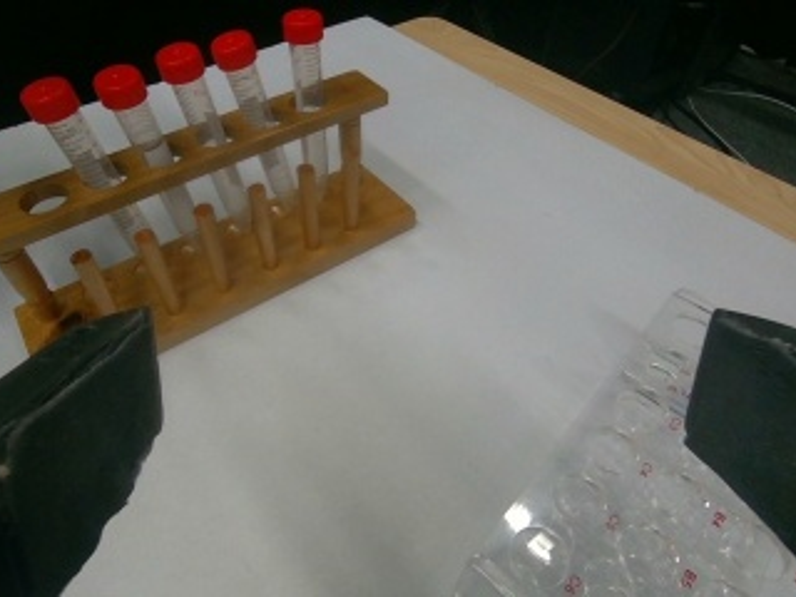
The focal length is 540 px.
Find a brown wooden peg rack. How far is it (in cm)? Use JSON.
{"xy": [202, 284], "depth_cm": 31.4}
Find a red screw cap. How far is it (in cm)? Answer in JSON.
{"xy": [48, 95], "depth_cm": 22.8}
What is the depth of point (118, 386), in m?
0.069
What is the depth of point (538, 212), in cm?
37.9
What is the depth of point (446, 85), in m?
0.499
